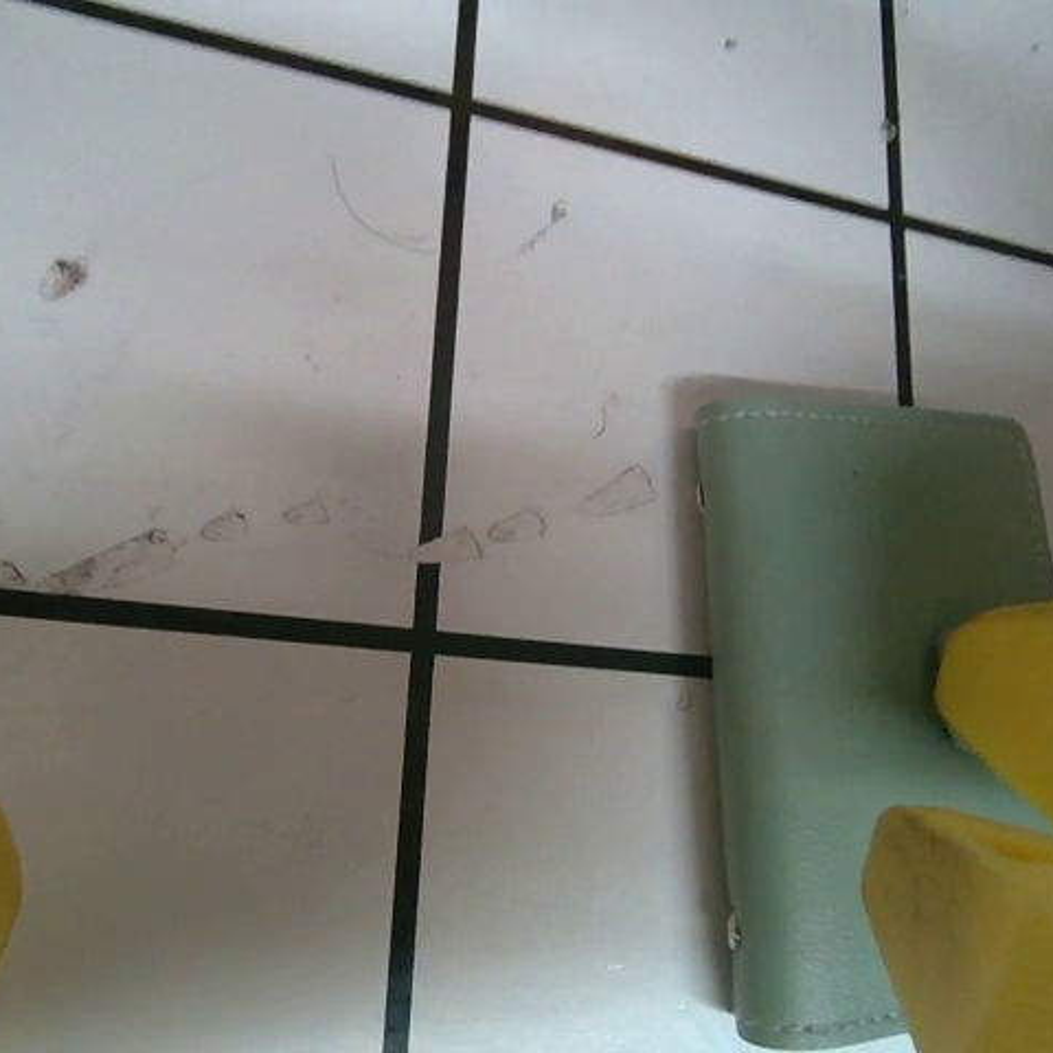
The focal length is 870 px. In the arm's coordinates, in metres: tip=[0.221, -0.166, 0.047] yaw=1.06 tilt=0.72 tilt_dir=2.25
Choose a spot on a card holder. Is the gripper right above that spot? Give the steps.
Card holder: pixel (828, 637)
Spot straight below the gripper: (353, 806)
Offset right in the picture ≈ 0.074 m
Offset up in the picture ≈ 0.026 m
Picture right, in the arm's axes = (cos(yaw), sin(yaw)) = (cos(1.06), sin(1.06)) = (0.489, 0.872)
Picture up, in the arm's axes = (-sin(yaw), cos(yaw)) = (-0.872, 0.489)
Move = offset right × picture right + offset up × picture up = 0.074 × (0.489, 0.872) + 0.026 × (-0.872, 0.489) = (0.014, 0.077) m
New position = tip + move = (0.221, -0.166) + (0.014, 0.077) = (0.235, -0.089) m
Length of the move = √(0.014² + 0.077²) = 0.078 m
Lined up (within 0.02 m)? 0.078 ≥ 0.02, so no
